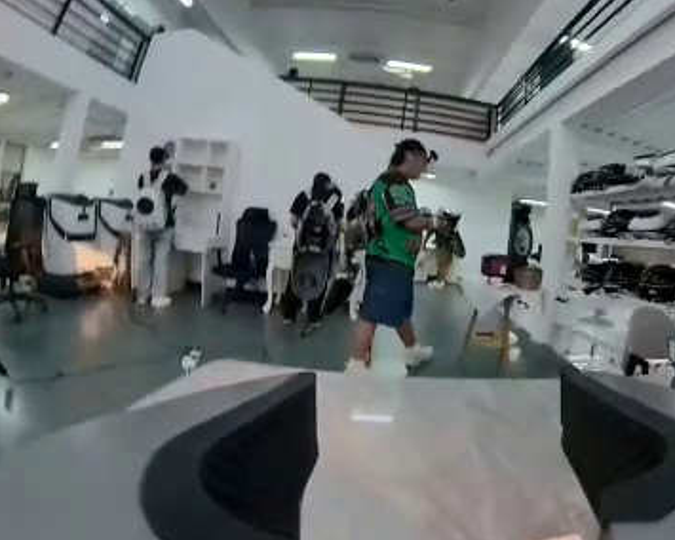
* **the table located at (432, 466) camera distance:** 0.348 metres.
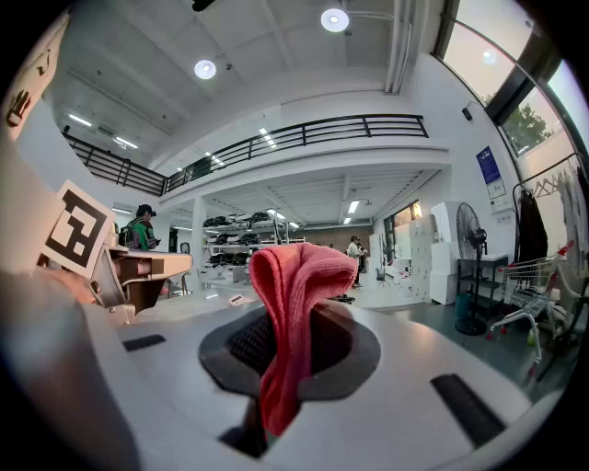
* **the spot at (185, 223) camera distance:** 5.754 metres.
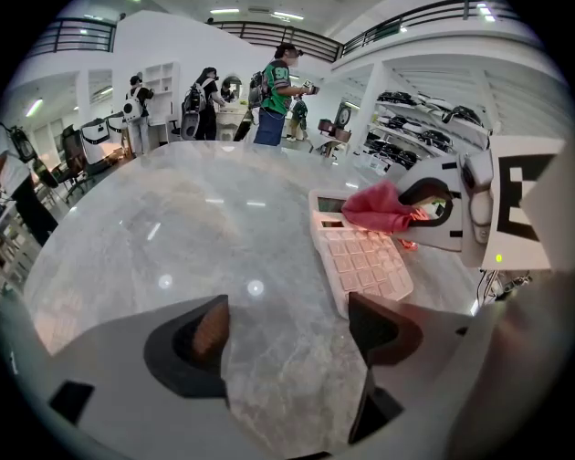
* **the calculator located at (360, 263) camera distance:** 0.130 metres.
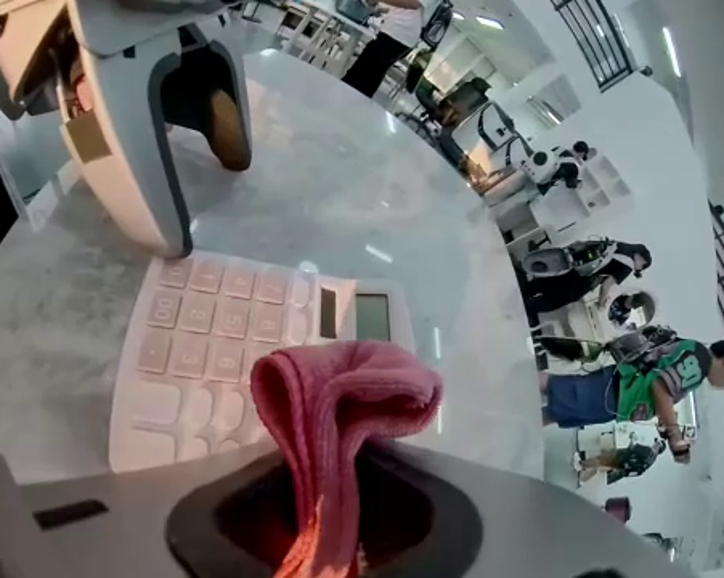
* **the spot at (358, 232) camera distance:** 0.229 metres.
